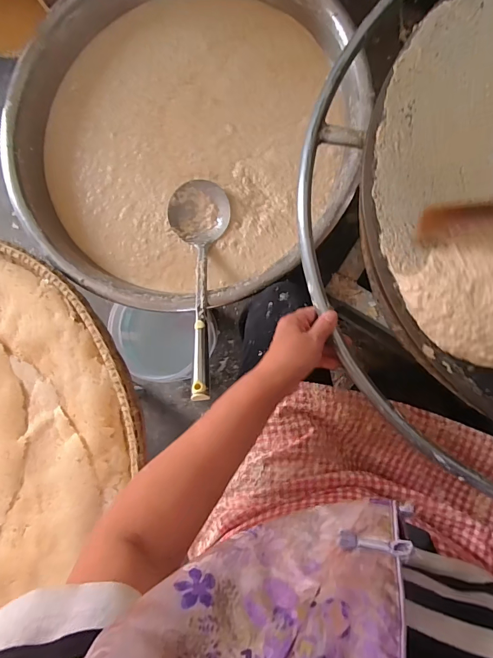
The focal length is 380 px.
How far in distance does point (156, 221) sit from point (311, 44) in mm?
395

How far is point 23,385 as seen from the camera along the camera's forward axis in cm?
62.6

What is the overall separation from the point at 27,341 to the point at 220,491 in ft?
1.435

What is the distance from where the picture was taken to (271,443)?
0.472 m

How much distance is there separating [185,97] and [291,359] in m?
0.561

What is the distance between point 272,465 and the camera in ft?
1.524

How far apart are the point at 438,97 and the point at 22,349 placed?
672 millimetres

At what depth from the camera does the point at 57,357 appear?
0.613 m

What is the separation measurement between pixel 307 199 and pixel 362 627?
413mm

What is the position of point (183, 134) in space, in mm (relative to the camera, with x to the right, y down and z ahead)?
(-111, -345, 680)

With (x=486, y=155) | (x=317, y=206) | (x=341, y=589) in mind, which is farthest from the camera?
(x=317, y=206)

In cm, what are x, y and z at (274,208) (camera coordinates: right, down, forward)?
(4.7, -20.5, 65.4)

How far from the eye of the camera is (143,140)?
68.9 cm

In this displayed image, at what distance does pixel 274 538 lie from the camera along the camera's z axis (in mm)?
256

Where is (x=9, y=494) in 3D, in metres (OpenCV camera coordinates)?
(-0.384, 0.267, 0.623)

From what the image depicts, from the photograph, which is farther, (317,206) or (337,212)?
(317,206)

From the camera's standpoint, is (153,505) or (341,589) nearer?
(341,589)

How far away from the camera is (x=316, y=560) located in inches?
9.46

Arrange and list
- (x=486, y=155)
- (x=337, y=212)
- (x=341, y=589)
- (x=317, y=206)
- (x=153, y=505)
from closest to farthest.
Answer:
(x=341, y=589)
(x=153, y=505)
(x=486, y=155)
(x=337, y=212)
(x=317, y=206)

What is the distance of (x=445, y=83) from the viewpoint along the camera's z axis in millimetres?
414

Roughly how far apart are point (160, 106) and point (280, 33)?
0.791 feet

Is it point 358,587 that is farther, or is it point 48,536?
point 48,536

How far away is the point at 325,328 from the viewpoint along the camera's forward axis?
1.415 ft
